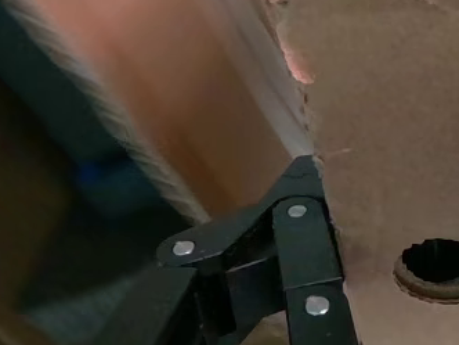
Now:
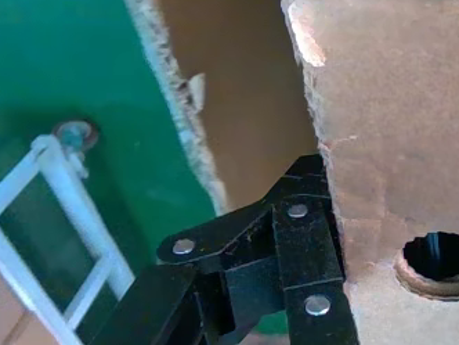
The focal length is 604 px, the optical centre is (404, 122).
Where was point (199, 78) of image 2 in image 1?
out of view
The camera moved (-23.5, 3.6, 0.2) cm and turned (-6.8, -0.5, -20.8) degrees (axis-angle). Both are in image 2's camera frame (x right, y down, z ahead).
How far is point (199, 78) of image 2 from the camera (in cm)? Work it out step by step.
Match in image 1: out of view, so can't triangulate
Depth by eye ≈ 27.1 cm
